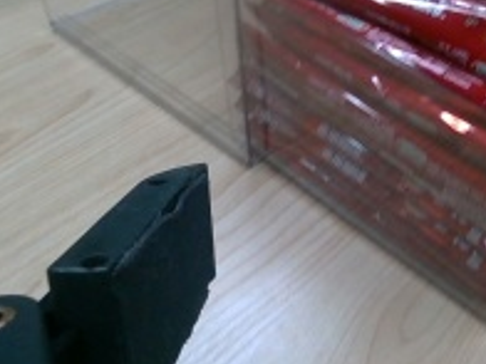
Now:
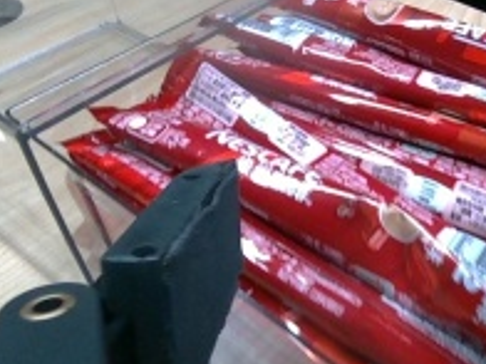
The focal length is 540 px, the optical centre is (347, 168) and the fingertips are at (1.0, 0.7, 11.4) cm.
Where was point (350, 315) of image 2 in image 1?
[474, 90]
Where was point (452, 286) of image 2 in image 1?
out of view
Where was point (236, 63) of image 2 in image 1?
out of view
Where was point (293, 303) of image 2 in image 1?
[430, 85]
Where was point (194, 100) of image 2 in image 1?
out of view
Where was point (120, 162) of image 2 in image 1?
out of view
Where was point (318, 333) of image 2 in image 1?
[447, 105]
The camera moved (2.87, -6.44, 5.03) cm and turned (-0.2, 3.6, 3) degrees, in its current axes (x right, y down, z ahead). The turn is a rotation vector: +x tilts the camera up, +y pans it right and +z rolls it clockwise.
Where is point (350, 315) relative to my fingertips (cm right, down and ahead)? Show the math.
In image 1: (474, 90)
Lens distortion: small
With the camera's turn undone = (474, 90) rotated by (0.2, -3.6, -3) degrees = (435, 83)
Disparity in y = 83 - 315 = -232 px
Pixels from centre = 83 - 168 = -85 px
Depth = (focal length · move down - pixels from centre · move ahead) / disparity = (540 · (-6.44) - (-85) · 5.03) / (-232) = (-3477.6 - (-427.55)) / (-232) = -3050.05 / (-232) = 13.1 cm
Right of the camera = (x - centre x) · depth / focal length = (350 - 347) · 13.1 / 540 = 0.1 cm
Down from the camera = (y - centre y) · depth / focal length = (315 - 168) · 13.1 / 540 = 3.6 cm
From the fingertips = (right, down, depth) - fingertips = (0.1, 3.6, 13.1) - (1.0, 0.7, 11.4) = (-0.9, 2.9, 1.7) cm
Would the fingertips close on that exact spot? no
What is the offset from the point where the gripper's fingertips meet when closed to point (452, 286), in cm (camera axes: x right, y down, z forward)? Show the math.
In image 1: out of view, so can't triangulate
Depth by eye ≈ 12.5 cm
Right of the camera = (x - centre x) · depth / focal length = (452 - 347) · 12.5 / 540 = 2.4 cm
Down from the camera = (y - centre y) · depth / focal length = (286 - 168) · 12.5 / 540 = 2.7 cm
From the fingertips = (right, down, depth) - fingertips = (2.4, 2.7, 12.5) - (1.0, 0.7, 11.4) = (1.4, 2.0, 1.1) cm
Would the fingertips close on that exact spot? no
